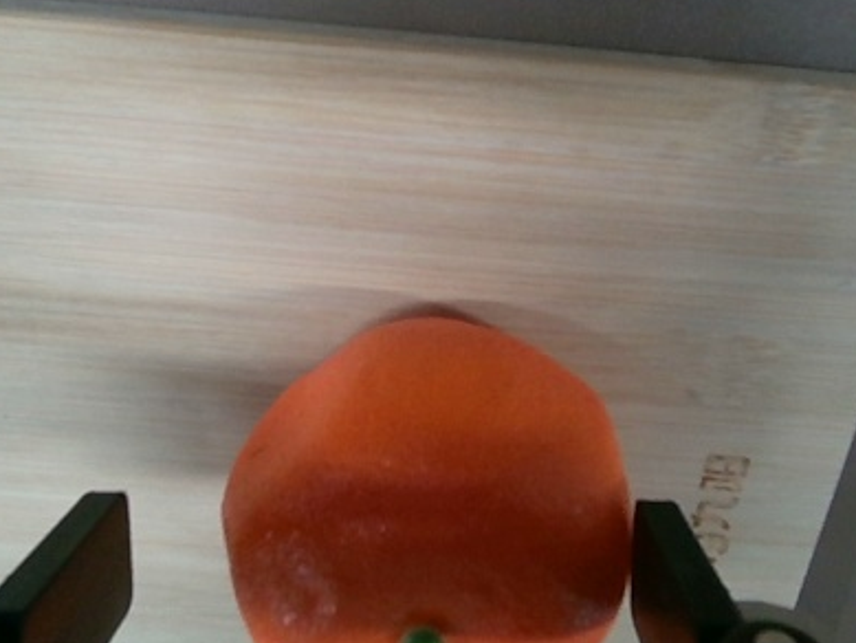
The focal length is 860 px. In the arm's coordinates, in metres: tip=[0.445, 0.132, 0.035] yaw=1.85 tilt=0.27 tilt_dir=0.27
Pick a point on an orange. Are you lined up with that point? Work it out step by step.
Orange: pixel (425, 549)
Going straight down, the gripper lands at: (382, 545)
Offset right in the picture: about 0.009 m
Offset up in the picture: about 0.022 m
Picture right, in the arm's axes = (cos(yaw), sin(yaw)) = (cos(1.85), sin(1.85)) = (-0.276, 0.961)
Picture up, in the arm's axes = (-sin(yaw), cos(yaw)) = (-0.961, -0.276)
Move = offset right * picture right + offset up * picture up = 0.009 * (-0.276, 0.961) + 0.022 * (-0.961, -0.276) = (-0.024, 0.003) m
New position = tip + move = (0.445, 0.132) + (-0.024, 0.003) = (0.421, 0.135) m
Distance to move = sqrt((-0.024)^2 + 0.003^2) = 0.024 m
Lined up (within 0.02 m)? 0.024 >= 0.02, so no
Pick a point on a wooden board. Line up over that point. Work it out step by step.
Wooden board: pixel (166, 236)
Going straight down, the gripper lands at: (382, 545)
Offset right in the picture: about -0.043 m
Offset up in the picture: about 0.055 m
Picture right, in the arm's axes = (cos(yaw), sin(yaw)) = (cos(1.85), sin(1.85)) = (-0.276, 0.961)
Picture up, in the arm's axes = (-sin(yaw), cos(yaw)) = (-0.961, -0.276)
Move = offset right * picture right + offset up * picture up = -0.043 * (-0.276, 0.961) + 0.055 * (-0.961, -0.276) = (-0.041, -0.057) m
New position = tip + move = (0.445, 0.132) + (-0.041, -0.057) = (0.404, 0.075) m
Distance to move = sqrt((-0.041)^2 + (-0.057)^2) = 0.070 m
Lined up before the move (within 0.02 m)? 0.070 >= 0.02, so no
